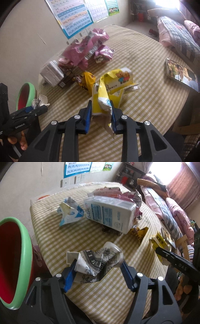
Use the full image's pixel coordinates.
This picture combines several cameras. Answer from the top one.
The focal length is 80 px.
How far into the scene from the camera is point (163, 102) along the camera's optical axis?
0.120 m

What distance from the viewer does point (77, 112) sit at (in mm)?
166

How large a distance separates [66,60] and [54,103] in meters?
0.135

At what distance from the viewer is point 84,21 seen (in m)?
0.603

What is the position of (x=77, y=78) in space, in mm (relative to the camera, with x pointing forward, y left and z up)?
(176, 54, 14)

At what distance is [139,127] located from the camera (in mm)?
64

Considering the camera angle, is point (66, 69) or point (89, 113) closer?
point (89, 113)

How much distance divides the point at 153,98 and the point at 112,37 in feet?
0.942

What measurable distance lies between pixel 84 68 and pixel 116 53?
0.110m

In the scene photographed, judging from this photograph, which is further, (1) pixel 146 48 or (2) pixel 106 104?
(1) pixel 146 48

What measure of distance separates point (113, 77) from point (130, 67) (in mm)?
91

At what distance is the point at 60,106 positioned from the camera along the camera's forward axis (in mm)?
185

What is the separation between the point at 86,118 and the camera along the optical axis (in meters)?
0.078

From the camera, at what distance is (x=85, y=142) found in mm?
125

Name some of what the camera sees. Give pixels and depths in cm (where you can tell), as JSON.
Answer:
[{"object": "yellow snack wrapper", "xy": [103, 92], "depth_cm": 10.6}, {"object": "lit phone", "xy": [181, 74]}, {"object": "yellow-black wrapper", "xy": [87, 79], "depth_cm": 15.6}]

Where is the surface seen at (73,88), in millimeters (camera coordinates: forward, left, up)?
(204, 74, -11)

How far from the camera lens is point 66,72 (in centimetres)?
19.2
